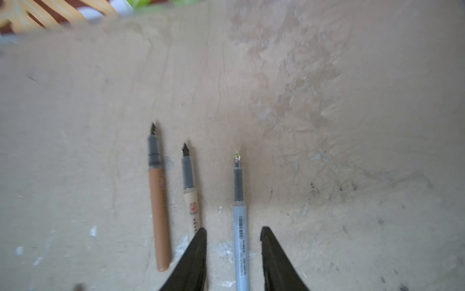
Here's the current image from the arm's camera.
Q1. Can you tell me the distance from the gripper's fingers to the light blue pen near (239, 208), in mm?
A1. 46

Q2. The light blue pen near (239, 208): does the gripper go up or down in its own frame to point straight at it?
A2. down

